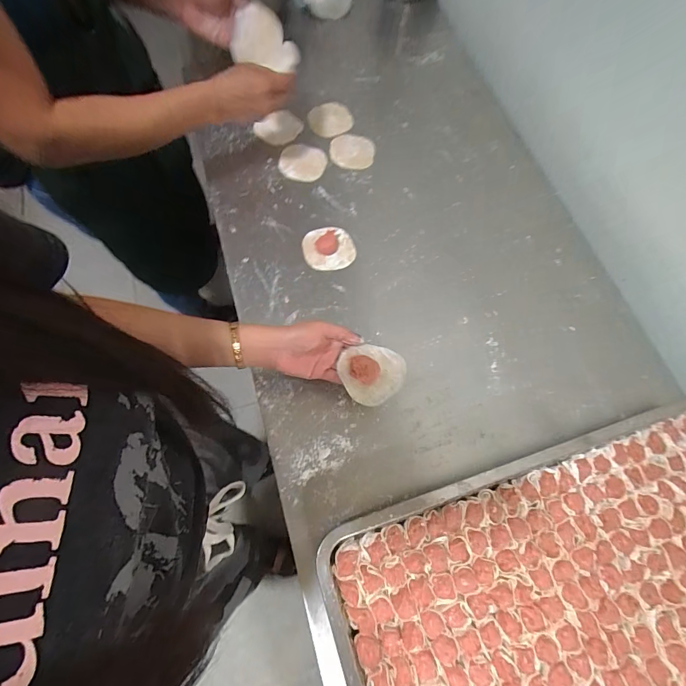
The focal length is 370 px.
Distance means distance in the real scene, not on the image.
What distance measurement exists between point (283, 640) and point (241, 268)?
1.130 metres

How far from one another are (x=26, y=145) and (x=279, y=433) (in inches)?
18.48

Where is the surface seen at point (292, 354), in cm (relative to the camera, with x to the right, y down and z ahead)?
(-6.1, 1.4, 44.1)

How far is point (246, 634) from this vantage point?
1104 millimetres

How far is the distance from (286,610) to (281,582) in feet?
0.248

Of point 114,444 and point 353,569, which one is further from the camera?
point 353,569

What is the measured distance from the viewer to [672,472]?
47.1 centimetres

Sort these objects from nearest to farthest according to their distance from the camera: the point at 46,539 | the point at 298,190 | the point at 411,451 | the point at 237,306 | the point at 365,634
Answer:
the point at 46,539, the point at 365,634, the point at 411,451, the point at 237,306, the point at 298,190

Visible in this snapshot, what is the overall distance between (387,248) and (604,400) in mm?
399

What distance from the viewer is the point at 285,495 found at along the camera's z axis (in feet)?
1.554

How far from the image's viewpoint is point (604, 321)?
579 millimetres

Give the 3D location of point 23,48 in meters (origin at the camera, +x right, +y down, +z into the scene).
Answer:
(-0.361, -0.333, 0.414)

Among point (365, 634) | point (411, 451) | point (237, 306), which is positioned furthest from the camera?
point (237, 306)

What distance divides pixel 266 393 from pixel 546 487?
1.261 ft

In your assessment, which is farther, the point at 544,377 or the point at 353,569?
the point at 544,377

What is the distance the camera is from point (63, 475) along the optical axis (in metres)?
0.166

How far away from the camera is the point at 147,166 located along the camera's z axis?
0.725 meters

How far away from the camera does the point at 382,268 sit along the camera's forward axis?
0.603m

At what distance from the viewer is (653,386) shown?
0.536 meters

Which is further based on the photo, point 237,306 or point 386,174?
point 386,174

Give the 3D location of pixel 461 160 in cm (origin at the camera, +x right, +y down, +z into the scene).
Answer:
(21.7, -33.7, 67.4)

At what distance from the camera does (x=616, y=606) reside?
1.371ft

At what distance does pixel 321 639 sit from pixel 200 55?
0.964 metres
